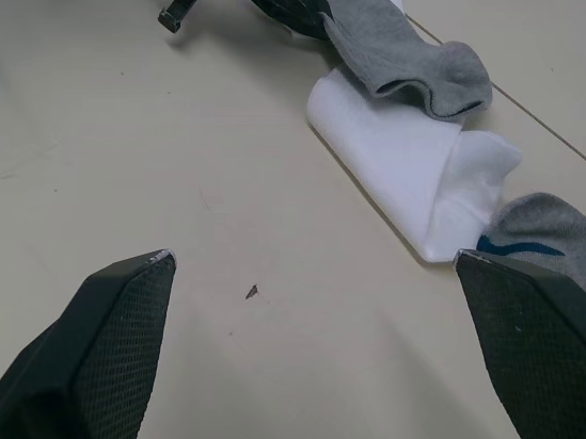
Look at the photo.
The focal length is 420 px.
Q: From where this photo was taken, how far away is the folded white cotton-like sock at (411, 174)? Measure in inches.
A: approx. 7.8 in
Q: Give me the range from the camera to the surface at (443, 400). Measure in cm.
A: approx. 15.0 cm
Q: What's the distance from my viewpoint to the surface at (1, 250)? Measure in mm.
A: approx. 151 mm
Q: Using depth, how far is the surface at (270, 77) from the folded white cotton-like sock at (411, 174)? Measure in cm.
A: approx. 10.2 cm
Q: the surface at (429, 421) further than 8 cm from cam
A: yes
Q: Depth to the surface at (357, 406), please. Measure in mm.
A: approx. 145 mm
